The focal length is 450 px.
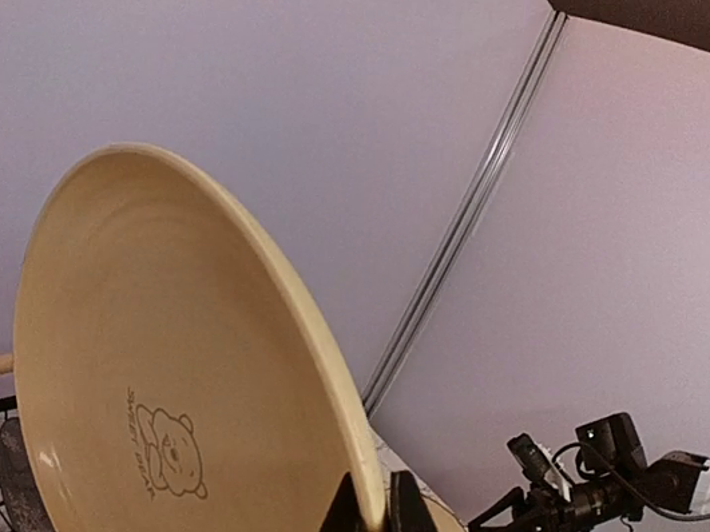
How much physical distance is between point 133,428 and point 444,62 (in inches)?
26.59

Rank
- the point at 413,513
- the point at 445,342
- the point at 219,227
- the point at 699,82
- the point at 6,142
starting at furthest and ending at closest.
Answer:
the point at 445,342, the point at 699,82, the point at 6,142, the point at 219,227, the point at 413,513

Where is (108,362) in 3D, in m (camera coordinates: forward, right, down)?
(0.159, -0.098, 0.039)

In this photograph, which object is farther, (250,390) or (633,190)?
(633,190)

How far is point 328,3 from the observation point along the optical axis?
50.1cm

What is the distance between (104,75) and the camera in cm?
39.5

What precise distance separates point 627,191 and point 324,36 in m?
0.534

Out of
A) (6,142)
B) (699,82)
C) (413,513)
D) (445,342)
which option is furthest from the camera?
(445,342)

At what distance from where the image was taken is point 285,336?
109mm

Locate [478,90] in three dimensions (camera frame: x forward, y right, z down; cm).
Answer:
(73.3, 21.5, -30.9)

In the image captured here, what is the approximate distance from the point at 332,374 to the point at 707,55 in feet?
2.799

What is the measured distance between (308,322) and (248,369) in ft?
0.163

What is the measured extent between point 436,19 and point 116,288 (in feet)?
2.069

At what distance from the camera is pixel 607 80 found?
0.686m

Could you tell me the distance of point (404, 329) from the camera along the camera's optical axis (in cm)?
90.6

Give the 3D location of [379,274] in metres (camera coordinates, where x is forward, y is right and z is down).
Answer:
(0.799, 0.043, 0.015)

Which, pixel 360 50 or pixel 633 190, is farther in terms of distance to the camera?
pixel 633 190

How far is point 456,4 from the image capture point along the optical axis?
61.5 centimetres

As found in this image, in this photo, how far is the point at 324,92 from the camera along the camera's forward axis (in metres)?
0.565

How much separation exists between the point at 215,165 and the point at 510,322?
556mm

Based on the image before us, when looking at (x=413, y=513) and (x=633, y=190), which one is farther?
(x=633, y=190)

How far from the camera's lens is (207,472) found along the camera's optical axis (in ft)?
0.436

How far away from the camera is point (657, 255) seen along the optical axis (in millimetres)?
598
